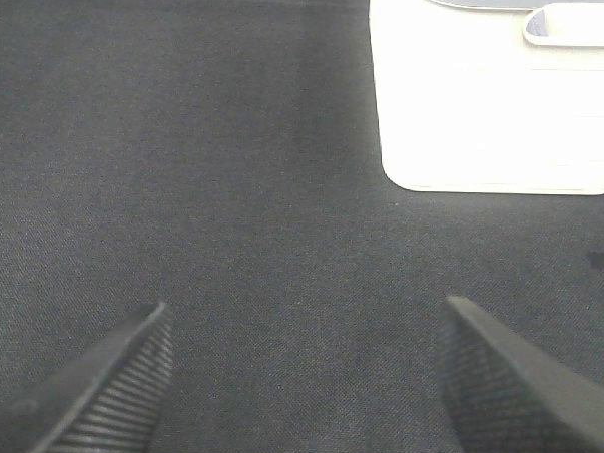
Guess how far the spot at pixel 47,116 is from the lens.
533 mm

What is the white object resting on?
A dark, textured surface

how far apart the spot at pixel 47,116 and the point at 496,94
446 mm

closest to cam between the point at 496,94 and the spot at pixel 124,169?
The point at 496,94

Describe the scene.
Two ridged gripper fingers reach in from the bottom corners over a mostly bare, dark, fabric-like surface. A white object with rounded corners is partly visible at the top right, cut off by the frame. A small dark spot also shows at the right edge.

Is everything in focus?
No, the gripper fingers at the bottom are blurry, while the surface beyond them is fairly sharp.

